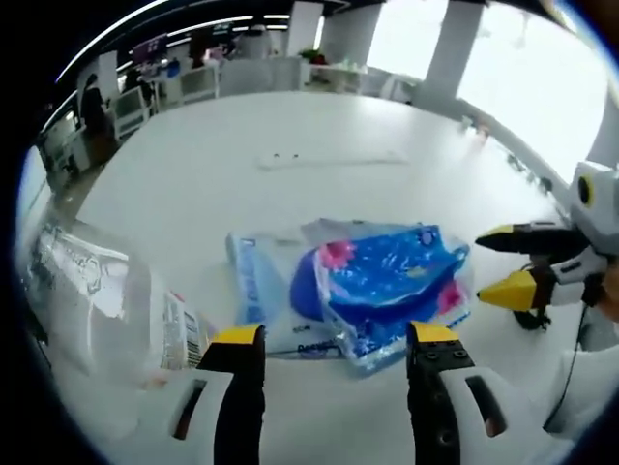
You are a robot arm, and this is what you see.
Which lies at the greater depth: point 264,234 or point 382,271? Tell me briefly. The farther one is point 264,234.
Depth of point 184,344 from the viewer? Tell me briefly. 6.8 cm or so.
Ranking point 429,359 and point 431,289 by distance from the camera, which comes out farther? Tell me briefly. Probably point 431,289.
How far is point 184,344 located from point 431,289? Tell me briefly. Roughly 17.6 cm.
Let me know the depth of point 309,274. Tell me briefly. Roughly 17.7 cm from the viewpoint.
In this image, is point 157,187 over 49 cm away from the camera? Nope
